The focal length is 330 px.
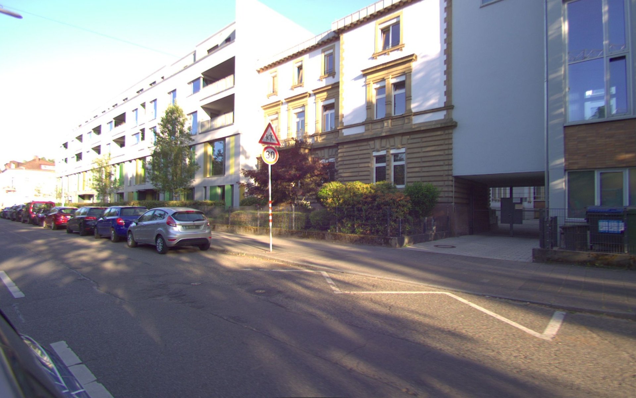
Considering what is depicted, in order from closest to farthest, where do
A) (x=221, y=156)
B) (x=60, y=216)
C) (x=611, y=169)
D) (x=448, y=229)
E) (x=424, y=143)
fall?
(x=611, y=169) → (x=448, y=229) → (x=424, y=143) → (x=60, y=216) → (x=221, y=156)

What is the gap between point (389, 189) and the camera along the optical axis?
1356 centimetres

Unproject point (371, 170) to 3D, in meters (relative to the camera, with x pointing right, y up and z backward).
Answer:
(3.29, 1.52, -18.68)

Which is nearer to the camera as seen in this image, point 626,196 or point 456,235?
point 626,196

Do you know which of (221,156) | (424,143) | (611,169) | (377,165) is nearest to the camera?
(611,169)

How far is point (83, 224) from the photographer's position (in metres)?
16.3

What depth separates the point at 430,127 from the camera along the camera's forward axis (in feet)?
52.9

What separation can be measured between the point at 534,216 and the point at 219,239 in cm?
1443

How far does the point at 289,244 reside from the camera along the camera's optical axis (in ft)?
42.0

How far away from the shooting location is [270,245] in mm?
12302

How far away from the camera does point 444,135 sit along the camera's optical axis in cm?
1591

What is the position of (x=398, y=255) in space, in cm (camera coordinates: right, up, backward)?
(266, -173, -1031)

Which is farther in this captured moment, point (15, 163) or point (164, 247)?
point (15, 163)

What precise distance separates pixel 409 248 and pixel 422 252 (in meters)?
0.81

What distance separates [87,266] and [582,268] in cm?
1192

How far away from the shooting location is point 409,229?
12209 mm

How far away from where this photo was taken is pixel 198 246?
37.5 feet

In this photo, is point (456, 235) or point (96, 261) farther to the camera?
point (456, 235)

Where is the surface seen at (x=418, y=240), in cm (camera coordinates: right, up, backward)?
(405, -159, -1272)

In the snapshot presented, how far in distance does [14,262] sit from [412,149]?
624 inches

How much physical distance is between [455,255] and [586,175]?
5.89 m

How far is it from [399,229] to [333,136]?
34.8 feet

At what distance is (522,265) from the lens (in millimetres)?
8402
